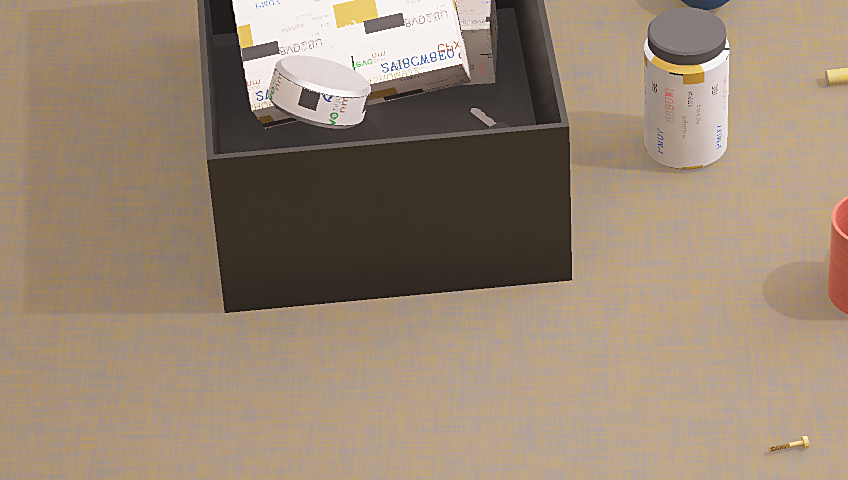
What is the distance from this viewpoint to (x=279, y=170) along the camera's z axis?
2.581 m

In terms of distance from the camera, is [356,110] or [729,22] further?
[729,22]

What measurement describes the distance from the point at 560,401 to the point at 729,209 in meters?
0.284

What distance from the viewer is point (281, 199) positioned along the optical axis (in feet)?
8.535

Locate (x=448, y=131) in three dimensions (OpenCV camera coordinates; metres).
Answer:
(0.022, -0.099, 2.847)

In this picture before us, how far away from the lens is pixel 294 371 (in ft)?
8.591

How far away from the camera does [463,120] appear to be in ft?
9.379

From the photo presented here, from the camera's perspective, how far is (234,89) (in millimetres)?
2909

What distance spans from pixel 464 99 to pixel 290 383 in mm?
400

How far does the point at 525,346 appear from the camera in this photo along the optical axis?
2.629m

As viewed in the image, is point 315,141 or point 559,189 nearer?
point 559,189

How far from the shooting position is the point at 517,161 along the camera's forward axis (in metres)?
2.598

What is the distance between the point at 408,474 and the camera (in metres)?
2.520

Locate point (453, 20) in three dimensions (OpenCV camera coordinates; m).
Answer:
(0.026, -0.191, 2.726)

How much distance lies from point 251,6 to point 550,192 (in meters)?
0.335

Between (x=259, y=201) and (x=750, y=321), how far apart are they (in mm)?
427

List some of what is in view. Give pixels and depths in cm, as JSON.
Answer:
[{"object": "can", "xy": [319, 91], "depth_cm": 263.9}]

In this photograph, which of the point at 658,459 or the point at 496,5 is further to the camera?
the point at 496,5
